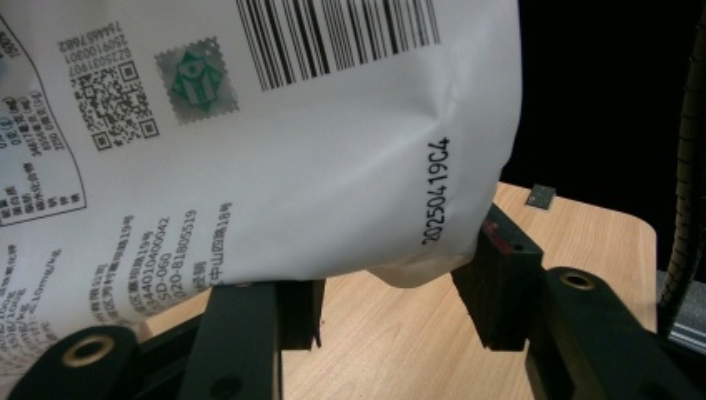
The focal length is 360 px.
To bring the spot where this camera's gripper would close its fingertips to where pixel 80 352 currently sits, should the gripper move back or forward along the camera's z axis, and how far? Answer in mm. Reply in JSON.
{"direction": "back", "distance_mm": 61}

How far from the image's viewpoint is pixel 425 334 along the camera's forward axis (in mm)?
222

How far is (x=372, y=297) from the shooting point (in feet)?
0.818

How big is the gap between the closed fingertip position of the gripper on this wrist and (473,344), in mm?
143

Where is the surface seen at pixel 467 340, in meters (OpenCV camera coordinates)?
(0.069, 0.085, 0.218)

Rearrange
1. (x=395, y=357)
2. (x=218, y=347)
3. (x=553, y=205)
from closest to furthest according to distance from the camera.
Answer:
(x=218, y=347) < (x=395, y=357) < (x=553, y=205)

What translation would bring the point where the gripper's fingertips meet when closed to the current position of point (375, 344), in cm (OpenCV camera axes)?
(0.4, 7.9, 10.3)

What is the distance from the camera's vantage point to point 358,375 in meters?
0.200

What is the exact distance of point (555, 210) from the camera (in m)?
0.332

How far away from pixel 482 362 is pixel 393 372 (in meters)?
0.051

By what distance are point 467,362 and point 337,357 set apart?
0.074m

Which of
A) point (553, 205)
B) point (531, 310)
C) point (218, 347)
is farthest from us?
point (553, 205)

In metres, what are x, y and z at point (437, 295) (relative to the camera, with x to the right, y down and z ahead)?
(0.058, 0.065, 0.249)

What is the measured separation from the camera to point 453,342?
216 mm

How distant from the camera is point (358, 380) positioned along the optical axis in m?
0.197

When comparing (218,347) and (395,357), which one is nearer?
(218,347)

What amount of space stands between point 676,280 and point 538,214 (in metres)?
0.116

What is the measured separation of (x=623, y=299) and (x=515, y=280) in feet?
0.766

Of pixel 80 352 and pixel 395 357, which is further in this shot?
pixel 395 357

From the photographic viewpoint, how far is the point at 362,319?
23.4cm

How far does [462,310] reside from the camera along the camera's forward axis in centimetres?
23.7

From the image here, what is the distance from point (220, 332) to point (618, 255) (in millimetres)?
320

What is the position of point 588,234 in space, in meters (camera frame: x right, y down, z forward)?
(0.198, 0.028, 0.303)

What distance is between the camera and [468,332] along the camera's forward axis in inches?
8.75

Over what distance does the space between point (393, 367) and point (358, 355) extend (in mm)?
21

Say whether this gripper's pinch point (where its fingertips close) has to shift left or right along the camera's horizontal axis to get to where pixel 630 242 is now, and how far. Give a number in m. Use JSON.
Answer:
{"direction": "right", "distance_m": 0.216}

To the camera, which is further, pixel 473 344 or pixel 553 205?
pixel 553 205
